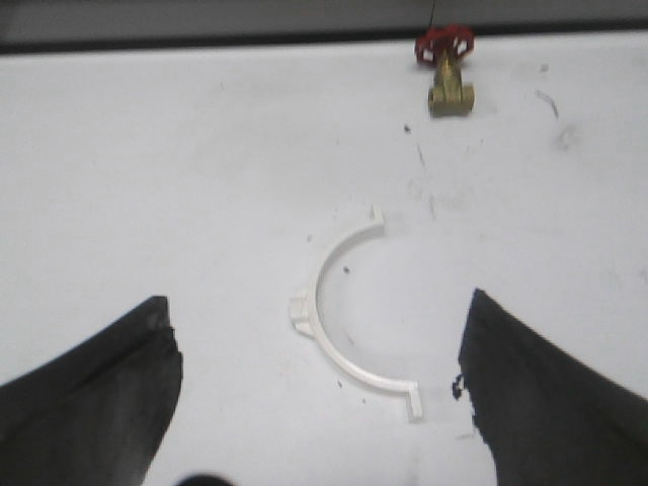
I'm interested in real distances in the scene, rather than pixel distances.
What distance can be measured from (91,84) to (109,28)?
0.058m

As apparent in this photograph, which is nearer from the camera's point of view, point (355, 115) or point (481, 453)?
point (481, 453)

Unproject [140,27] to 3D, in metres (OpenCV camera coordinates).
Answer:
(-0.172, -0.180, 0.467)

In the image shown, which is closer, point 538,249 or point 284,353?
point 284,353

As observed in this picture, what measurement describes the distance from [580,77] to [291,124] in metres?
0.260

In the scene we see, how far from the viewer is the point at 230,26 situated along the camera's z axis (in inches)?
18.42

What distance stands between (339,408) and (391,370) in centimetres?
4.0

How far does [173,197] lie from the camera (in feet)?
1.277

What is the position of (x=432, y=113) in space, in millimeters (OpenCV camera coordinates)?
(92, -91, 424)

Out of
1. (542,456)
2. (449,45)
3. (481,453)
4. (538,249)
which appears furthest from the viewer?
(449,45)

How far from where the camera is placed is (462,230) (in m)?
0.367

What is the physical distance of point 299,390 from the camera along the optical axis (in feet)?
1.021

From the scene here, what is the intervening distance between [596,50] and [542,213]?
197 mm

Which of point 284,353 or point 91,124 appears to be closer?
point 284,353

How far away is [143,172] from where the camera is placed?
40.2 cm

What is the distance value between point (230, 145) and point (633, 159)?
32.3 cm

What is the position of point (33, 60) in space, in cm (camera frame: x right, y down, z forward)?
(-27.6, -15.2, 47.5)

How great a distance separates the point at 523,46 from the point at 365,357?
33.2cm

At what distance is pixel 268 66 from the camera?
46.2cm

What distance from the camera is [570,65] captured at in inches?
17.77

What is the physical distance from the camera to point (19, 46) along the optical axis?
48.3cm

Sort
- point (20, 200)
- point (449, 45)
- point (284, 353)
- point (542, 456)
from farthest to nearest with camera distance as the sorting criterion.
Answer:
1. point (449, 45)
2. point (20, 200)
3. point (284, 353)
4. point (542, 456)

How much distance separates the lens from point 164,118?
0.432 m
